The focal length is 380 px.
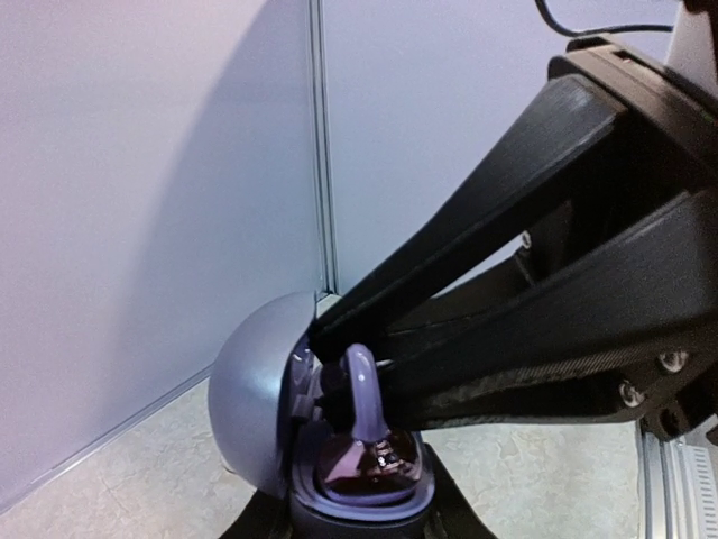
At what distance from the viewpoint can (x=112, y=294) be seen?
19.81 inches

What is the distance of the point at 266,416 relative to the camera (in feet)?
0.19

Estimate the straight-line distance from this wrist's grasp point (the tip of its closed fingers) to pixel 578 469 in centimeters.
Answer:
47.1

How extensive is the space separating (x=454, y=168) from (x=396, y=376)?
772 millimetres

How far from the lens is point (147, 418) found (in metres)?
0.54

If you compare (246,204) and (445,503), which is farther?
(246,204)

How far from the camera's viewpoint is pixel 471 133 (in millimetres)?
729

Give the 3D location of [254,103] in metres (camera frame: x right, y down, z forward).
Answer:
(-0.203, -0.321, 0.702)

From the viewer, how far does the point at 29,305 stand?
0.38 meters

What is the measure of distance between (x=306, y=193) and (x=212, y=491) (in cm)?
68.1

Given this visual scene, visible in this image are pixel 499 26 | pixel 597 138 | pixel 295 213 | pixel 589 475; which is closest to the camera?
pixel 597 138

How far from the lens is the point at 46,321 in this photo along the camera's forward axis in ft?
1.34

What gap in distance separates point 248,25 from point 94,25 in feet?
1.08

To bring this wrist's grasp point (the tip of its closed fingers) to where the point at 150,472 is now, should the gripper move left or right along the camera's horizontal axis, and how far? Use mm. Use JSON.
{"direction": "left", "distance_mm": 282}

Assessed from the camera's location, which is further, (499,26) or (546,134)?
(499,26)

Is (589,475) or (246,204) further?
(246,204)

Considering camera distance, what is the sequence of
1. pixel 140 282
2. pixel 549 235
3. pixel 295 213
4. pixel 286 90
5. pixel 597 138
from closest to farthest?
pixel 597 138
pixel 549 235
pixel 140 282
pixel 286 90
pixel 295 213

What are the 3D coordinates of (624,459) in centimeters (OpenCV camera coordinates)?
(36.7, 26.7, 38.6)

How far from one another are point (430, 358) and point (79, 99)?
0.58m

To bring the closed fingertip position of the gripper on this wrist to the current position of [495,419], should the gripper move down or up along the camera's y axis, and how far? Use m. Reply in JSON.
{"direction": "up", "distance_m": 0.021}

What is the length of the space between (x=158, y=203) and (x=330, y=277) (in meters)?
0.54

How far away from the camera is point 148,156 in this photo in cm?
52.5

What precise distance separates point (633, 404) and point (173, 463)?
0.55 meters

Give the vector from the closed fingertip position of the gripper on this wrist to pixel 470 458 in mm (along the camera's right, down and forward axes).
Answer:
(151, 203, 352)

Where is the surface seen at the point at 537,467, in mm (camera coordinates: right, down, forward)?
(237, 264, 410)

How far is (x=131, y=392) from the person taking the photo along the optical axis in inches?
21.37

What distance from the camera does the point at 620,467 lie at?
376 millimetres
